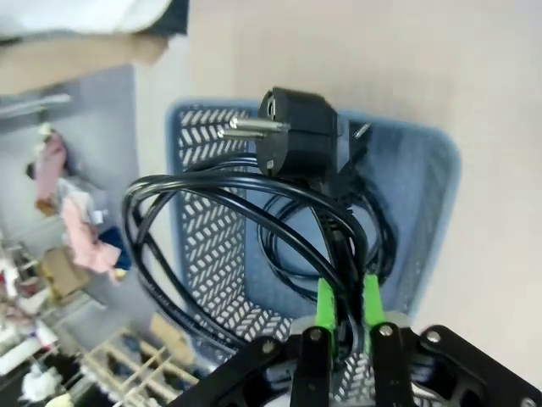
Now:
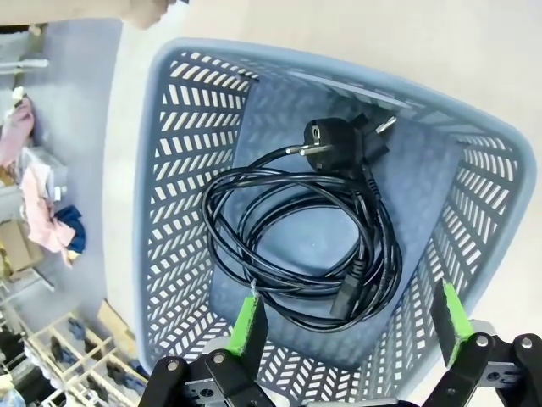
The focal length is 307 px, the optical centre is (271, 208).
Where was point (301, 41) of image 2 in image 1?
[285, 68]
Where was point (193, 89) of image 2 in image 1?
[201, 128]
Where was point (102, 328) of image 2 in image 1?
[156, 339]
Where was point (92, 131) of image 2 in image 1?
[124, 154]
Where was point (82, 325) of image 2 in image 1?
[136, 338]
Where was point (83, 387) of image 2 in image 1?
[142, 397]
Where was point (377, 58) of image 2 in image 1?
[348, 73]
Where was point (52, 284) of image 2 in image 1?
[102, 303]
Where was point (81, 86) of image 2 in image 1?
[106, 113]
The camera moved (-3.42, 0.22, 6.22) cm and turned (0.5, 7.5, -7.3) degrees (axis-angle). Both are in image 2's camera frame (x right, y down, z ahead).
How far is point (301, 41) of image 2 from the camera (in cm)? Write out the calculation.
Match in image 1: (285, 68)
Lens distortion: too large to triangulate
Estimated depth ≈ 24.9 cm
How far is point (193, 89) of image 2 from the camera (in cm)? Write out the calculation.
Match in image 1: (201, 128)
Lens distortion: too large to triangulate
Estimated depth ≈ 20.6 cm
